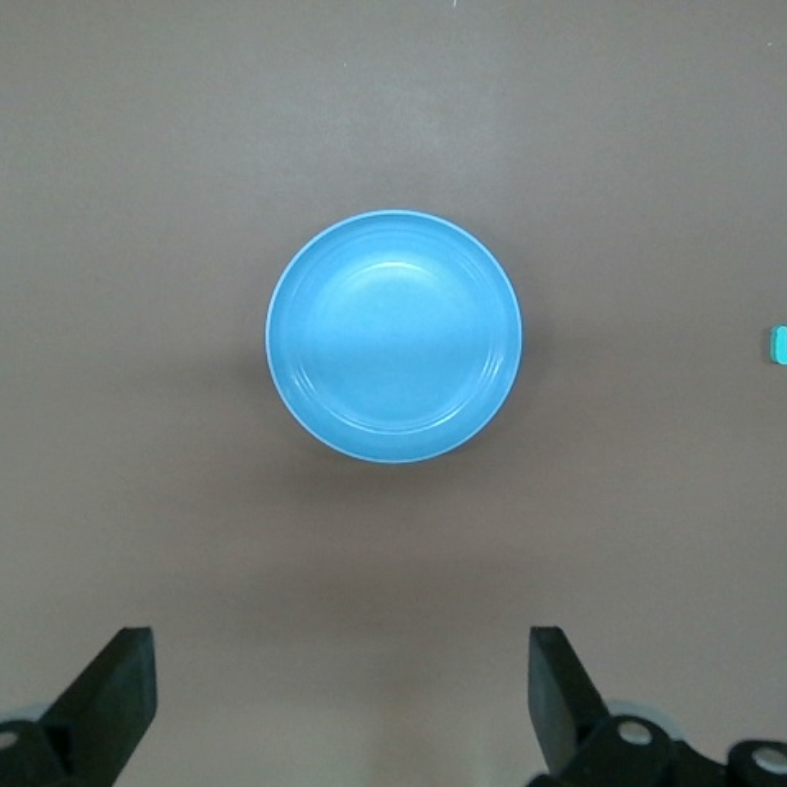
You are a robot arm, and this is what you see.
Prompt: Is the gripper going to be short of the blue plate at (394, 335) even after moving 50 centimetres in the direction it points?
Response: nope

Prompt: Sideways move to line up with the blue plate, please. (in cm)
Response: 1.8 centimetres to the right

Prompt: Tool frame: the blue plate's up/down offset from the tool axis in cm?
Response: 8.4 centimetres up

